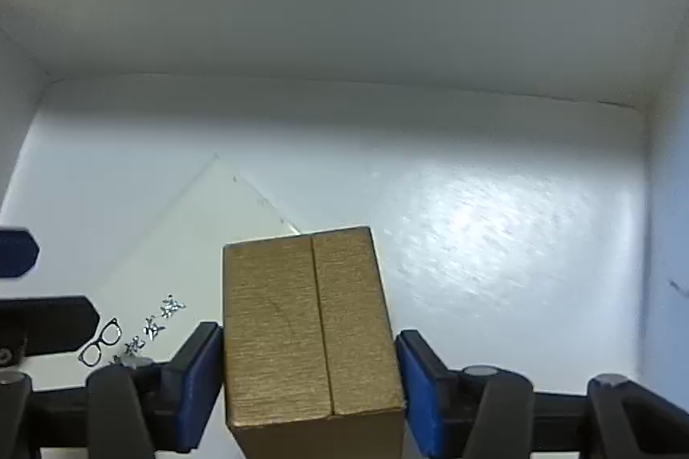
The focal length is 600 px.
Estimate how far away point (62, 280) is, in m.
0.253
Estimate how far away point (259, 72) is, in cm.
25.7
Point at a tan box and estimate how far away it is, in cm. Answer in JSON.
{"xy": [314, 401], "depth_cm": 11.9}
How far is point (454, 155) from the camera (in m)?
0.232
